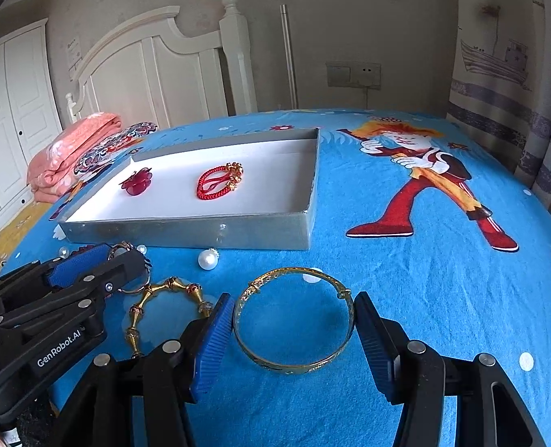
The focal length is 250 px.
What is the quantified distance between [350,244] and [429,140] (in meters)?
0.27

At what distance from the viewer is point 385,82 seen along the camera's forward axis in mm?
645

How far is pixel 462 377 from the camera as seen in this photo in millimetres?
53

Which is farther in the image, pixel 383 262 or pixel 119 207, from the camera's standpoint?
pixel 119 207

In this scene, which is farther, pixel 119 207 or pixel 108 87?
pixel 108 87

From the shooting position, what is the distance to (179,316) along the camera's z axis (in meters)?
0.14

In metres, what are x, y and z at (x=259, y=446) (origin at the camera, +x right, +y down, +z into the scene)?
(-0.010, 0.096, 0.076)

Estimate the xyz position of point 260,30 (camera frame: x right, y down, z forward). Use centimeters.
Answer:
(-6.5, -67.1, 67.5)

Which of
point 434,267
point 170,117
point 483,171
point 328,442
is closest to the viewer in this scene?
point 328,442

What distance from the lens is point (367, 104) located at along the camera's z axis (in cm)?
71.3

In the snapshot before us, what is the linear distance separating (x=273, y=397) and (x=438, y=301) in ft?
0.35

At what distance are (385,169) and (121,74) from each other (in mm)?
1338

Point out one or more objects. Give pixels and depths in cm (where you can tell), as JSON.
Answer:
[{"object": "plain gold bangle", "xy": [293, 321]}, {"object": "blue cartoon-print bedspread", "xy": [434, 293], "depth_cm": 12.2}]

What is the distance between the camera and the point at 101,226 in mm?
194

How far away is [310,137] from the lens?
28.2cm

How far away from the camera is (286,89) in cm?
78.4

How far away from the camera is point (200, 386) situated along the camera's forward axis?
0.215 feet

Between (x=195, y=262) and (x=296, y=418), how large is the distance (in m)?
0.13
